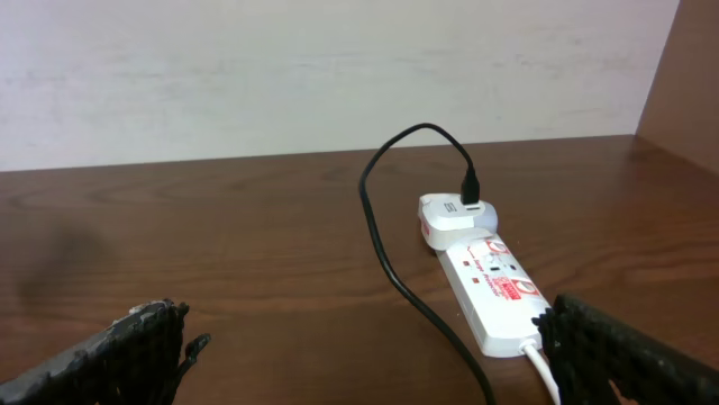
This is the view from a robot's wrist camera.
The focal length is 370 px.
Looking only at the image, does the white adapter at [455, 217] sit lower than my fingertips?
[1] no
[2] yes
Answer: [1] no
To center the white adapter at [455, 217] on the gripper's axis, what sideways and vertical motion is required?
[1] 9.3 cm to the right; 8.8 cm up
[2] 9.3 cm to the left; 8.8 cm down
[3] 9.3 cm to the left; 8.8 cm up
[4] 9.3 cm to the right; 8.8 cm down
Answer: [4] 9.3 cm to the right; 8.8 cm down
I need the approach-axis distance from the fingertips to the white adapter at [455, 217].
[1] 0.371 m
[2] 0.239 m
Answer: [2] 0.239 m
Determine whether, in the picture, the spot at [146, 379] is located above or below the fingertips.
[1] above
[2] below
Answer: [2] below
